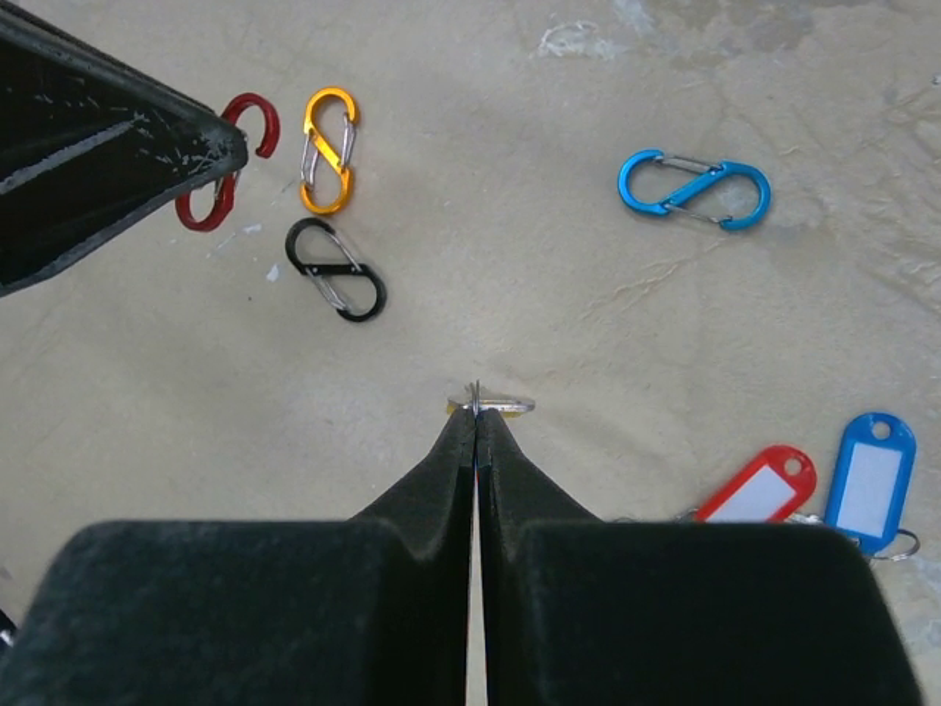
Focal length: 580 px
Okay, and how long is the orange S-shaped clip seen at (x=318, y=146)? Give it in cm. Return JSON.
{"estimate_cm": 5.2}
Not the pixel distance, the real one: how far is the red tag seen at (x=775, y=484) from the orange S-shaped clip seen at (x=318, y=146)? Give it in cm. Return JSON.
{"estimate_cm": 21.8}
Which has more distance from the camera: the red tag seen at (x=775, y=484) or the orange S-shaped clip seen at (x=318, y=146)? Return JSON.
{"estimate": "orange S-shaped clip"}
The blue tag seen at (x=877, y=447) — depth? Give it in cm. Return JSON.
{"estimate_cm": 19.4}
